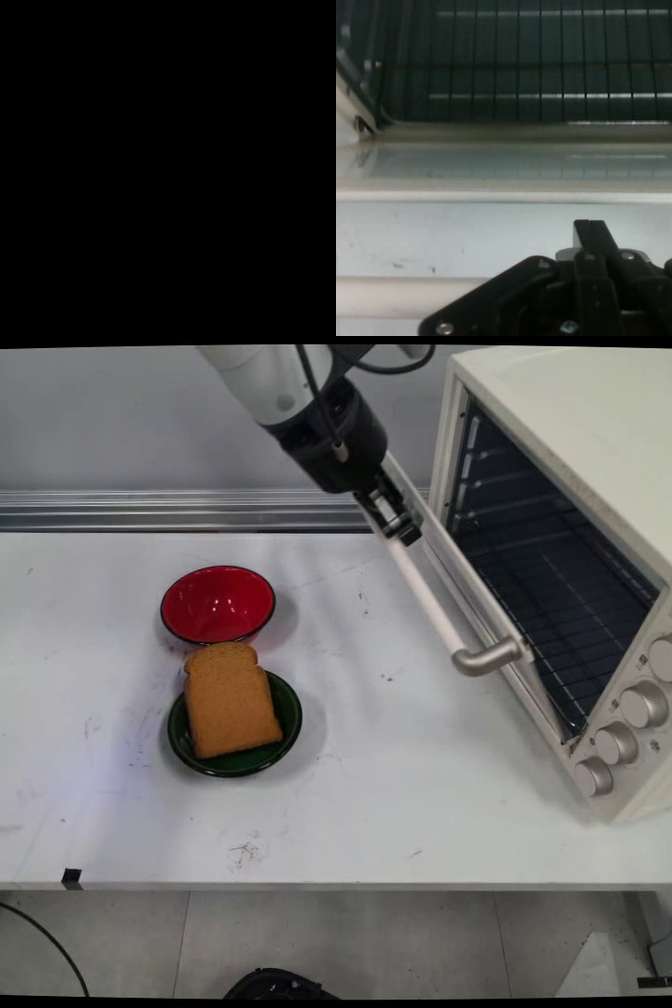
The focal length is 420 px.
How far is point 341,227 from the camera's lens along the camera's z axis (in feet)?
1.45

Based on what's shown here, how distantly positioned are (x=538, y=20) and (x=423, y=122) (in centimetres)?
17.4

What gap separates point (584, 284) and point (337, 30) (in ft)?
0.98

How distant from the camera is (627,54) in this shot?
45.7 centimetres

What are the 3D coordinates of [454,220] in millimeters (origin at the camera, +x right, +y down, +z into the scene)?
(-50, 54, 436)

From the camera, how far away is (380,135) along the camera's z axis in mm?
422

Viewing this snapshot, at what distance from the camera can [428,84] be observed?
460mm

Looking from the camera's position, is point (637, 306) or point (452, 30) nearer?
point (637, 306)

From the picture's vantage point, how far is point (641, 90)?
0.44 m

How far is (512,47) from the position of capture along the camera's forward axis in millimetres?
470

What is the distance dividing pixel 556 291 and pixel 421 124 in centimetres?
33.5

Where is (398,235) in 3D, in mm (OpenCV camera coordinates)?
(-106, 69, 435)

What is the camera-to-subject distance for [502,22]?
479 mm

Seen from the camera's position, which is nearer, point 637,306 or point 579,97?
point 637,306

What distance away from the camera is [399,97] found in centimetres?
44.6

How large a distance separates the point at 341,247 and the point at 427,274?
93mm

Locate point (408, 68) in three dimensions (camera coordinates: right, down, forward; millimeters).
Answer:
(-101, -106, 459)

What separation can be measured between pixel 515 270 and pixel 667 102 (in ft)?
1.19

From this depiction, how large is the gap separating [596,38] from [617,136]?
126 millimetres

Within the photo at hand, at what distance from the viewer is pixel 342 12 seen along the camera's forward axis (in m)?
0.34
